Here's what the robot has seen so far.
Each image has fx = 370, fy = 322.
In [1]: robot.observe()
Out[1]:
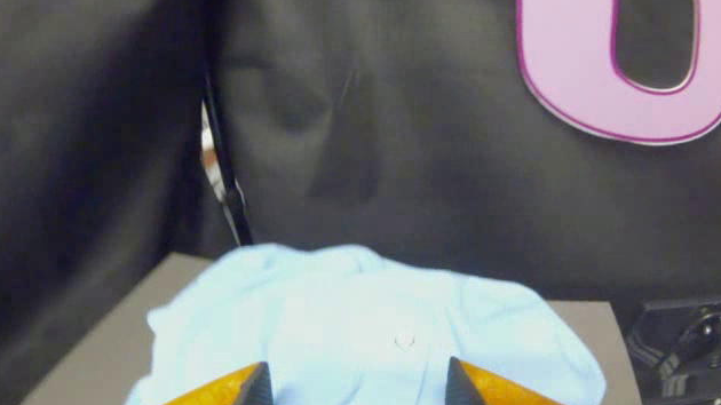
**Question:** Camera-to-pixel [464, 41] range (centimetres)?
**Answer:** around 37.0 centimetres

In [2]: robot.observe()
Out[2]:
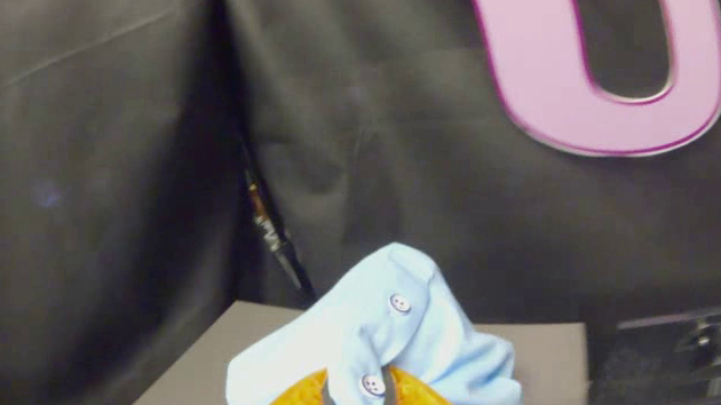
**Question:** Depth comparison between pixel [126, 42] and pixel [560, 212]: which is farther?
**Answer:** pixel [560, 212]

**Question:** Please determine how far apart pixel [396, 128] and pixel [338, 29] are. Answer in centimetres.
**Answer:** around 15.9 centimetres

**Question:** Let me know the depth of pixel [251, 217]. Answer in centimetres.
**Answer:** around 53.0 centimetres

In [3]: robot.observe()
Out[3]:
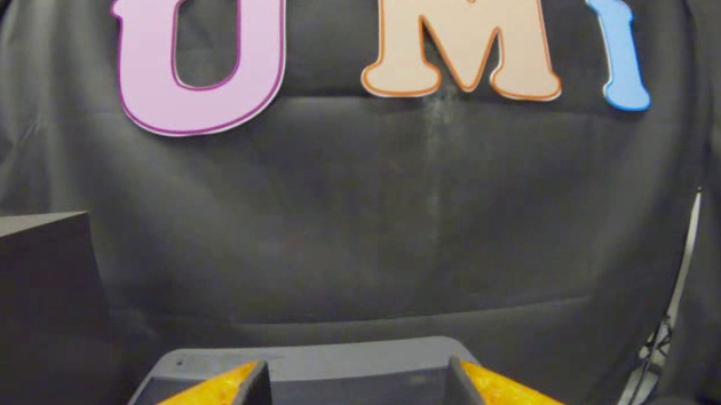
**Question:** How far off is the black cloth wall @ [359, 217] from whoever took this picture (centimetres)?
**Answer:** around 50.1 centimetres

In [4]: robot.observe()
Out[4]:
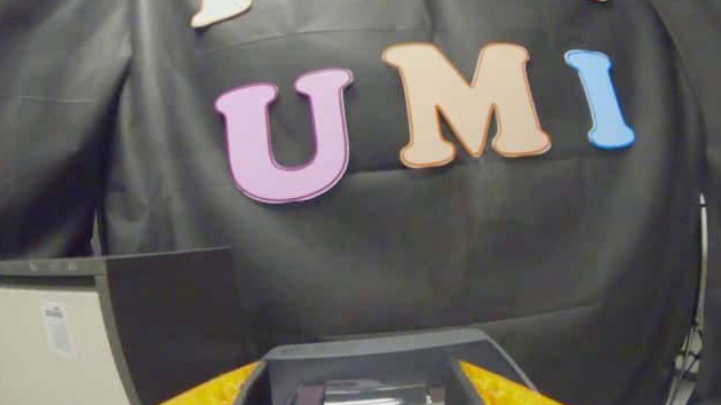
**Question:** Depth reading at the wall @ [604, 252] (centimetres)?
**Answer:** around 69.6 centimetres

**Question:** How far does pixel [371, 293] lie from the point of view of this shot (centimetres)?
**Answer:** around 72.7 centimetres

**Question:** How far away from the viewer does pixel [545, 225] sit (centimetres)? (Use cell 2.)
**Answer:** around 43.5 centimetres

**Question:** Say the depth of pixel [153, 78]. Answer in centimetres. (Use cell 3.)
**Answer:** around 43.7 centimetres

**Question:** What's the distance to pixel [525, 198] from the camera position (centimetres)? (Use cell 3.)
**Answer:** around 52.1 centimetres

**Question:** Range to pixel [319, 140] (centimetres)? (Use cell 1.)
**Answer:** around 47.2 centimetres

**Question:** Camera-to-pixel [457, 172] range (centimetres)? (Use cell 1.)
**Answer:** around 45.6 centimetres

